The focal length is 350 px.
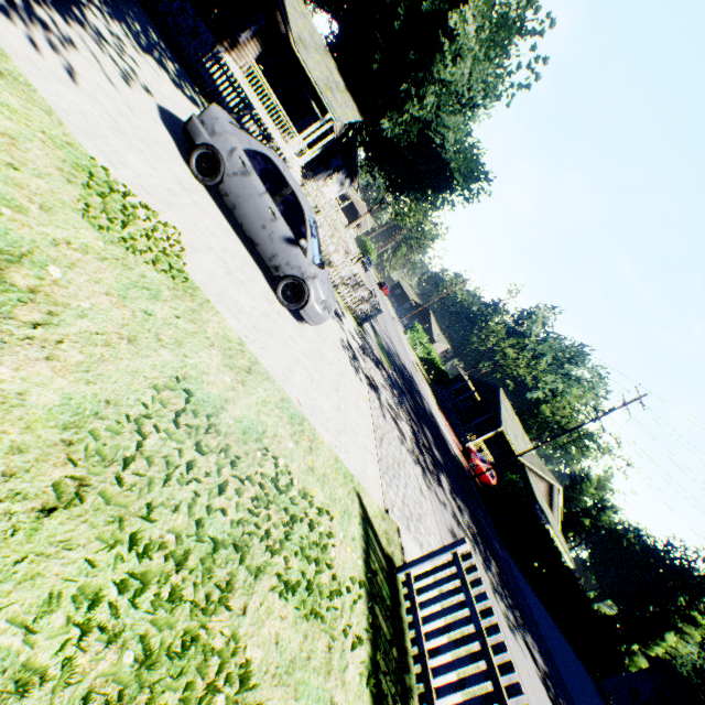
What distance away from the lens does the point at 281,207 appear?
734cm

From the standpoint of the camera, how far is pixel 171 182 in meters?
6.00

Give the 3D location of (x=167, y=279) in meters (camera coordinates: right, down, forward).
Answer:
(-2.27, -0.90, 4.34)

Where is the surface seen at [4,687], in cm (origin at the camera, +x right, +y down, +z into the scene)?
(-150, 145, 153)

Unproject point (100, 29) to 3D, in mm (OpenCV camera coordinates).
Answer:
(-4920, -6320, 6891)

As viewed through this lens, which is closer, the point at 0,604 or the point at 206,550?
the point at 0,604

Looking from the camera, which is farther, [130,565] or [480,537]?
[480,537]

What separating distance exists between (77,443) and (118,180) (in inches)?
148

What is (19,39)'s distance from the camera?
4.22 meters

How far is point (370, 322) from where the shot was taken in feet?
69.9

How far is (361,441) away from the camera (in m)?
7.80

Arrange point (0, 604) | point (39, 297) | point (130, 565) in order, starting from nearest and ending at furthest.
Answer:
point (0, 604)
point (130, 565)
point (39, 297)

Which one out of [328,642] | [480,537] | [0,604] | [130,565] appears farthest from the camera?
[480,537]

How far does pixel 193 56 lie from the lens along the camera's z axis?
12.6 m

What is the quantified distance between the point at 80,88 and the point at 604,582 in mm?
108165

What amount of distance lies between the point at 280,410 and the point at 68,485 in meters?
3.14

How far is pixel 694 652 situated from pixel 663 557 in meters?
12.6

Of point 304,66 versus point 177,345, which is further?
point 304,66

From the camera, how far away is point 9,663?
157 cm

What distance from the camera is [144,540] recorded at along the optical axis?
2398 mm

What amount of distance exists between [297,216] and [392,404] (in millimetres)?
7963

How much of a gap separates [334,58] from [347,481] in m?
38.9

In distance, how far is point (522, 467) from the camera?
35.9m
